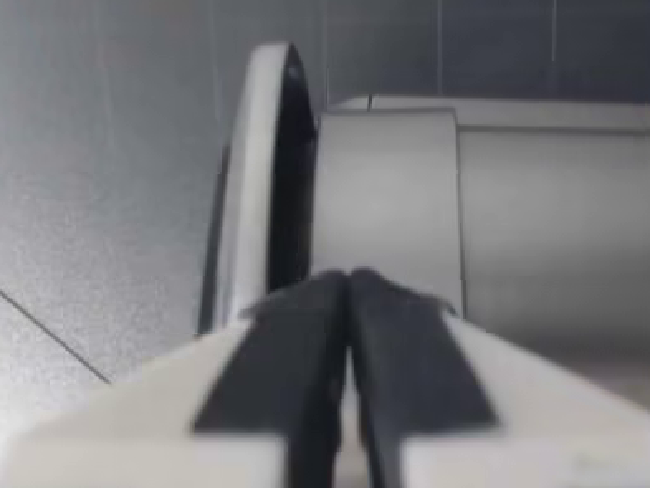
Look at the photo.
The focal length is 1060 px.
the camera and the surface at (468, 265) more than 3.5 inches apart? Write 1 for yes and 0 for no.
1

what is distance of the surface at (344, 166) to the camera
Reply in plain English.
The depth is 9.2 inches.

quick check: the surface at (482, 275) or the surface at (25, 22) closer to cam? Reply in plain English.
I'd say the surface at (482, 275).

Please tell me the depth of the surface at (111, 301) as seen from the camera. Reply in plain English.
About 19.3 inches.

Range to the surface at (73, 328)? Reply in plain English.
It's roughly 19.5 inches from the lens.

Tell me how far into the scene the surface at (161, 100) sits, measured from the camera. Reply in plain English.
Somewhere near 18.1 inches.

